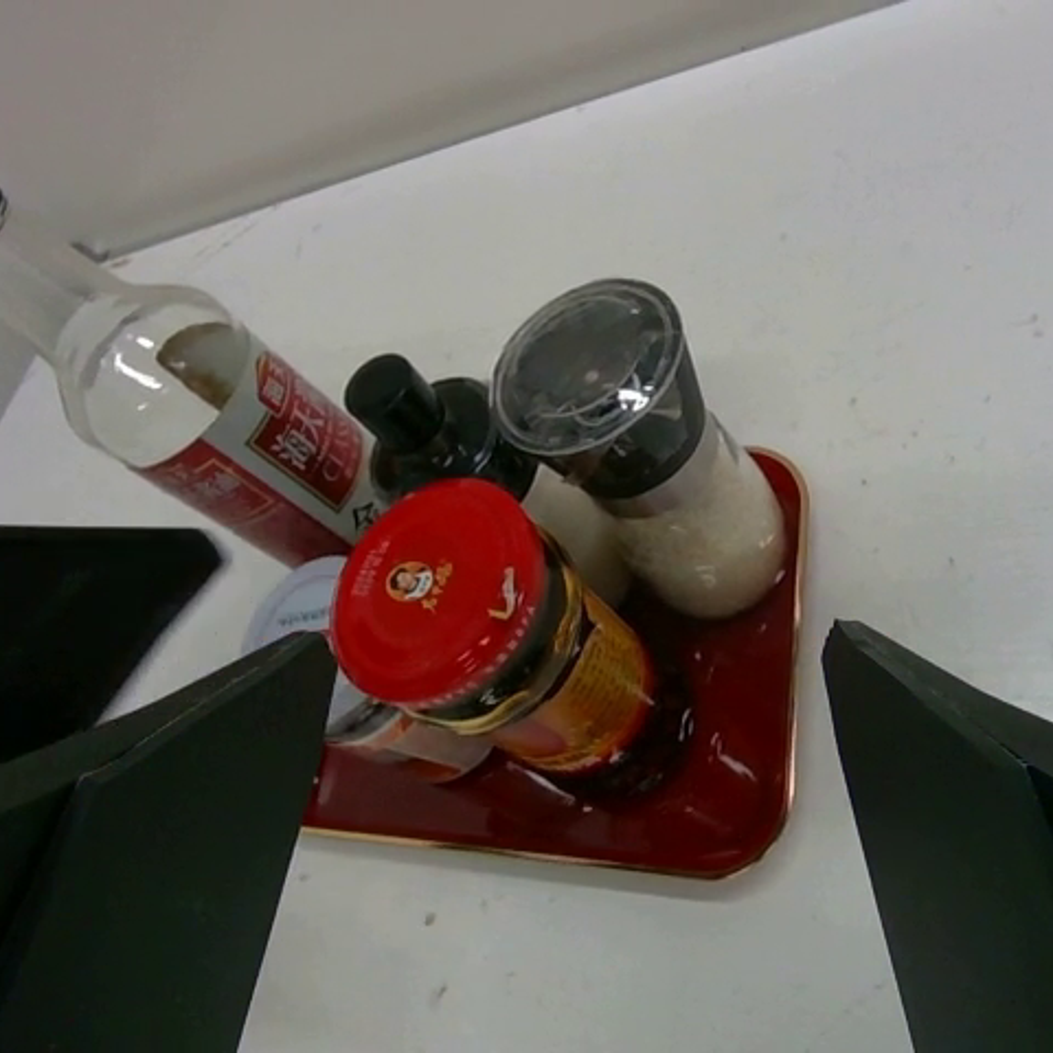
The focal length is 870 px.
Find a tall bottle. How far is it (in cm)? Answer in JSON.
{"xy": [170, 385], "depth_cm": 27.2}
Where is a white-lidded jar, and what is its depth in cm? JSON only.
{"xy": [378, 733], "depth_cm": 29.8}
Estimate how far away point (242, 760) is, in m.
0.112
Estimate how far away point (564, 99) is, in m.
0.574
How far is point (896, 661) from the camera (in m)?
0.120
